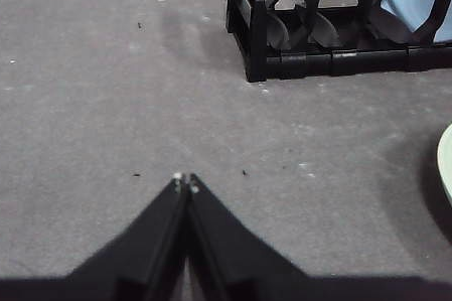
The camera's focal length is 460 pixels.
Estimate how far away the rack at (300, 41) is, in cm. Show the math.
Real span ~ 20.4 cm
Opposite edges: (226, 20), (445, 15)
Span in pixels = sqrt((445 - 226)**2 + (20 - 15)**2) = 219 px
Distance = focal length * real span / span in pixels = 460 * 20.4 / 219 = 42.8 cm
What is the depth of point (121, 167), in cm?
31.4
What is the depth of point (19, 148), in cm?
33.1
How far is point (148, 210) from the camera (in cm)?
10.7
